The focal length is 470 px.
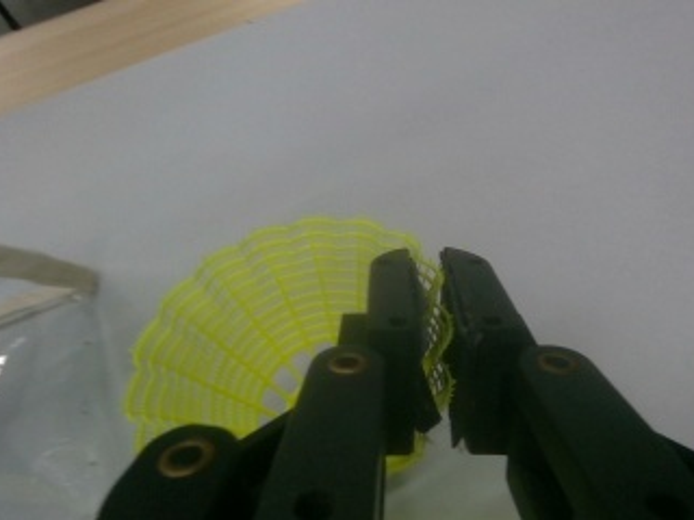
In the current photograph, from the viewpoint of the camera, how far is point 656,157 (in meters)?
0.186

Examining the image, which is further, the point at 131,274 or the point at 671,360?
the point at 131,274

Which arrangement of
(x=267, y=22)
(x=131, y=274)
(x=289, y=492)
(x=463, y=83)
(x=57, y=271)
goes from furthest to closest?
(x=267, y=22) → (x=463, y=83) → (x=131, y=274) → (x=57, y=271) → (x=289, y=492)

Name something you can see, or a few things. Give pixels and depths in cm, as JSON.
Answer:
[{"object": "shuttlecock", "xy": [267, 334], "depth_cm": 17.2}]

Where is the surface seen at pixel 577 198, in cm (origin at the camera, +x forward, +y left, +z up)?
(18.2, -9.3, 2.5)

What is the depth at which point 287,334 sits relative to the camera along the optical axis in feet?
0.561

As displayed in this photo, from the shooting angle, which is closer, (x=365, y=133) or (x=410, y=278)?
(x=410, y=278)

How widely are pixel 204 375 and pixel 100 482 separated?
0.148 feet

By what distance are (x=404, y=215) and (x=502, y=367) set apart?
0.117 metres

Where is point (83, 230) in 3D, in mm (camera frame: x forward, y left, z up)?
(205, 111, 12)

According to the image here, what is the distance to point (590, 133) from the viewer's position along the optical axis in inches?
7.68

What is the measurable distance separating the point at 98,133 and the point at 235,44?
81mm

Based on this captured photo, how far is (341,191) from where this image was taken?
19.7 cm

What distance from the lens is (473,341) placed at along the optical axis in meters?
0.077

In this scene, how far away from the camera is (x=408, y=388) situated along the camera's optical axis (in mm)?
77

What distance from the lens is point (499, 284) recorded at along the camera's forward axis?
9.1 centimetres

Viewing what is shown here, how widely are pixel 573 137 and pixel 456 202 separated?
0.061 meters

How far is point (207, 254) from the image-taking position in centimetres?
19.2
